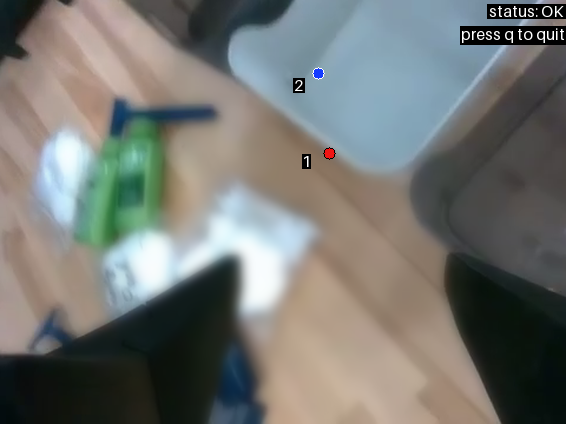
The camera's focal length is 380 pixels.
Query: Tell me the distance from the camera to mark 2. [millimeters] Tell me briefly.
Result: Judging by eye, mark 2 is 293 mm from the camera.
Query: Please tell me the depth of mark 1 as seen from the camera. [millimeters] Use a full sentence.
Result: The estimated depth of mark 1 from the camera is 285 mm.
